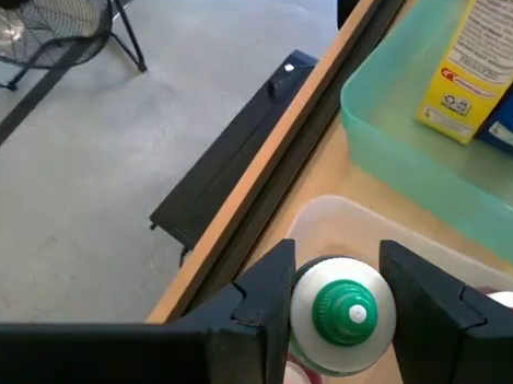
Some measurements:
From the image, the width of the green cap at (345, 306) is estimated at 1.5 cm.
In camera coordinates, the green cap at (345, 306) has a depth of 8.0 cm.
